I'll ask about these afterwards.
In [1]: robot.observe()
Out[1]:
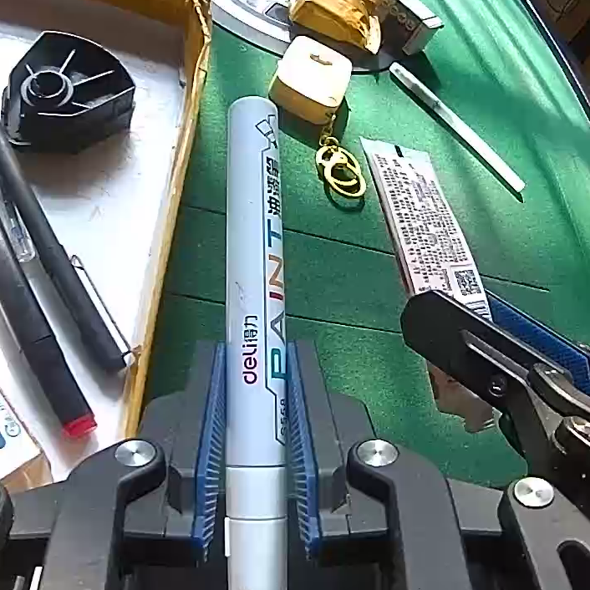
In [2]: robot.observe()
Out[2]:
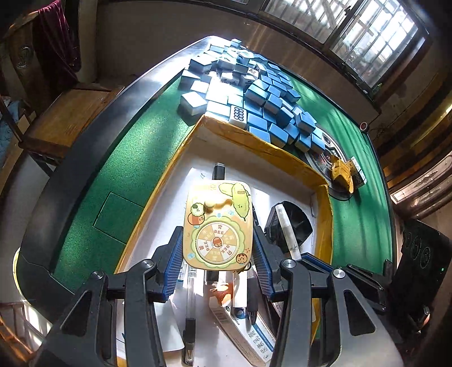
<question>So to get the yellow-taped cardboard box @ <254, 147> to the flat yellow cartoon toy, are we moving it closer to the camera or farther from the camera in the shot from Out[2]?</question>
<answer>Closer</answer>
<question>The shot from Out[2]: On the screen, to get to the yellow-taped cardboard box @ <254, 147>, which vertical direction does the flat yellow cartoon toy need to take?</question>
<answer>Up</answer>
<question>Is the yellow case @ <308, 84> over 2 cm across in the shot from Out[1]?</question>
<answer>Yep</answer>
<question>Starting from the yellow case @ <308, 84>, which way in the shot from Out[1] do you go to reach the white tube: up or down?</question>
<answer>Down</answer>
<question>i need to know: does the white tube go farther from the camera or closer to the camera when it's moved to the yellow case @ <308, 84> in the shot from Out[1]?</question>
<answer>Farther</answer>
